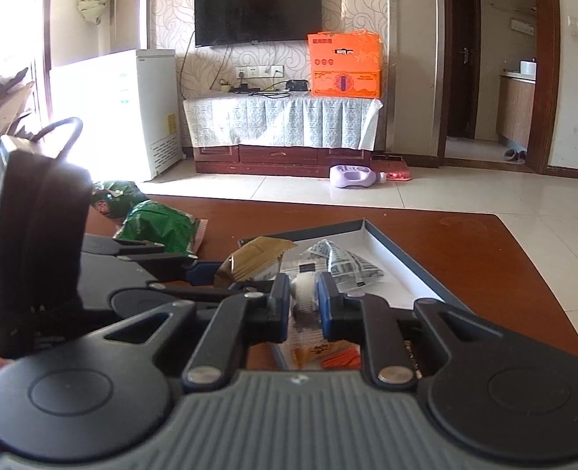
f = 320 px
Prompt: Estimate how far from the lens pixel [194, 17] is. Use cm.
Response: 191.2cm.

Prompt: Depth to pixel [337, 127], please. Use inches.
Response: 71.4in.

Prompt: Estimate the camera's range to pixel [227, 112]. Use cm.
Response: 190.2cm.

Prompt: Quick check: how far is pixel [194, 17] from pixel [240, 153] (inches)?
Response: 43.1in.

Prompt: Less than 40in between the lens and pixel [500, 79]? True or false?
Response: False.

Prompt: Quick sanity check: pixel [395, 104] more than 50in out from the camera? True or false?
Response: True.

